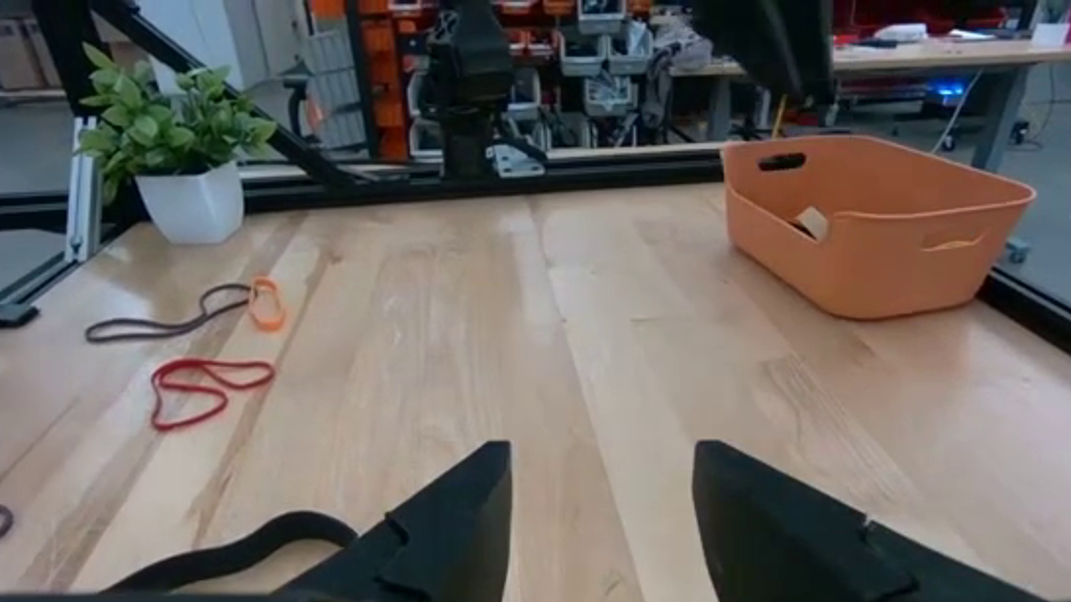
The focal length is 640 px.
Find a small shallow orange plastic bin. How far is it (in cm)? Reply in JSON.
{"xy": [791, 177], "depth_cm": 54.9}
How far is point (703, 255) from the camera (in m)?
0.53
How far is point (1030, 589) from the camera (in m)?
0.24
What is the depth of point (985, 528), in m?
0.27
